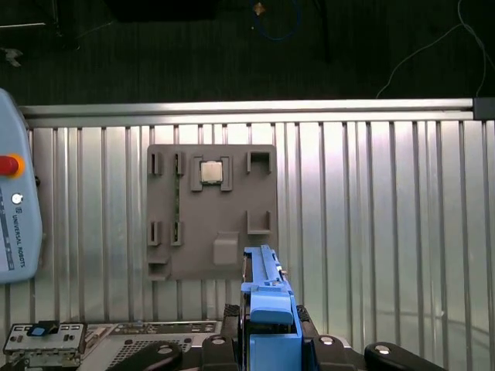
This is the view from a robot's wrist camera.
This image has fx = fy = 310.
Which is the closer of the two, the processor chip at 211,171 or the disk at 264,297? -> disk
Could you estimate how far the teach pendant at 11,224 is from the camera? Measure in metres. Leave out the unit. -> 0.453
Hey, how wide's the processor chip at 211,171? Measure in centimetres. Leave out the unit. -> 3.4
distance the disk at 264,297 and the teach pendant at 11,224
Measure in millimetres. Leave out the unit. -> 487
